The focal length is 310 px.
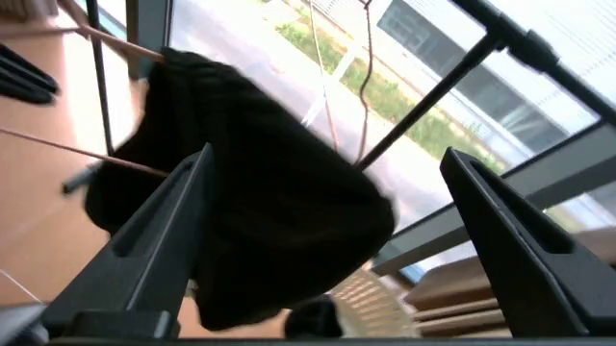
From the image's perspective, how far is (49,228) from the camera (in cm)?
103.2

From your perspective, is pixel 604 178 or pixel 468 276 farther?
pixel 468 276

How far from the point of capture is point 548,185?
85.0cm

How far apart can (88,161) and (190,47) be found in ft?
2.301

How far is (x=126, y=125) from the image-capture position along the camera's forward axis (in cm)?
131.7

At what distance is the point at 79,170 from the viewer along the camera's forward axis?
45.53 inches

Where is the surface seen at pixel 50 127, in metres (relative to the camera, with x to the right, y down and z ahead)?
(-0.993, -0.183, 1.194)

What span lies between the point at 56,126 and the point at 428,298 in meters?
1.653

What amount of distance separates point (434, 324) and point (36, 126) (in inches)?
68.32

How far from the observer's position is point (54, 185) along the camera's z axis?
3.617 ft

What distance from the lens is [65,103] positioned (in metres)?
1.262

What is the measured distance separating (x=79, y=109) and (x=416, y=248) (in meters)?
1.504

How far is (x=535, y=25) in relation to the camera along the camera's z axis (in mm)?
876

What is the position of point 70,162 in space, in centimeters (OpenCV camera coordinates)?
(-88.6, -4.2, 115.9)

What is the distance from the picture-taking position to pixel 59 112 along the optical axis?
123.2 centimetres

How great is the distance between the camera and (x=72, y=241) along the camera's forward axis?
1.038 m

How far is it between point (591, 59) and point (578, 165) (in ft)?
1.095

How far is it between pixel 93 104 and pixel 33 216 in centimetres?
51.9

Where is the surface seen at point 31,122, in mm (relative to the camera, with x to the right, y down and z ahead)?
(-1049, -198, 1173)

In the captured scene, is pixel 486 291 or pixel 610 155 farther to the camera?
pixel 486 291
